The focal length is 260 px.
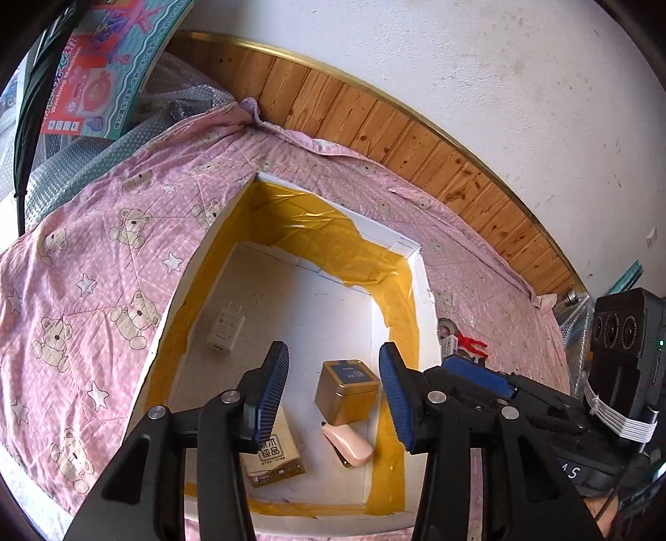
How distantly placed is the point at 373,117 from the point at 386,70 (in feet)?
0.44

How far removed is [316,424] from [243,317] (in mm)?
142

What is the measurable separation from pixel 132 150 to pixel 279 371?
1.670ft

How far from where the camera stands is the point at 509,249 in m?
0.71

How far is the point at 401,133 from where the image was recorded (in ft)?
1.79

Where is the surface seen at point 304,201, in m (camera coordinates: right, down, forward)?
(-0.033, -0.093, 0.281)

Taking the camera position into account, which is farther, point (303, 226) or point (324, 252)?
point (324, 252)

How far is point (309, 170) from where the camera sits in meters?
0.51

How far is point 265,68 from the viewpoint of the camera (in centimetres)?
45.5

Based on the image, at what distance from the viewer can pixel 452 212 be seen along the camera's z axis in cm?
66.6

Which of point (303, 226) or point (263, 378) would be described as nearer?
point (263, 378)

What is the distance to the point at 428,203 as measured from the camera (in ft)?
2.13

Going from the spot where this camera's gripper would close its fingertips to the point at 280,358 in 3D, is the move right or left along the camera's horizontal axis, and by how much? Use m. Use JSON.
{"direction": "left", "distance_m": 0.023}

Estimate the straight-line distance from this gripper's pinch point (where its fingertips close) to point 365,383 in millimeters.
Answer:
122

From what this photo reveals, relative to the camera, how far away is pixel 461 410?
0.07 m

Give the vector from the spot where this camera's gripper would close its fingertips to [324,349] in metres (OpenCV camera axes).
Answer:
(-0.010, 0.049, 0.180)

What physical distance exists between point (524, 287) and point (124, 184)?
118.6cm

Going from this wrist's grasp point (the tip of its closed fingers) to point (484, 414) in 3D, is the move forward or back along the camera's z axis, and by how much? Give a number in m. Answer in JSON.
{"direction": "back", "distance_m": 0.064}

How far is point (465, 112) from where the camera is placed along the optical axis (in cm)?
46.5

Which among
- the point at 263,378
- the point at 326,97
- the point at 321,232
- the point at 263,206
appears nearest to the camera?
the point at 263,378

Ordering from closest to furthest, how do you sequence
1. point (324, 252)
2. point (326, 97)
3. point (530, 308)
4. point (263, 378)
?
point (263, 378), point (324, 252), point (326, 97), point (530, 308)

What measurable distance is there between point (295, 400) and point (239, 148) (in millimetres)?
477

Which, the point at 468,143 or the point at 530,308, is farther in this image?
the point at 530,308

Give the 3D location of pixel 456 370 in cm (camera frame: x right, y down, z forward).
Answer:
(9.1, 6.6, 16.7)

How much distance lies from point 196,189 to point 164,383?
0.957ft

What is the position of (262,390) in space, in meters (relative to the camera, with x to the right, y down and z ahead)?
(-0.026, 0.040, 0.085)

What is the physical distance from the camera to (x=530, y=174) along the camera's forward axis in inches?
20.45
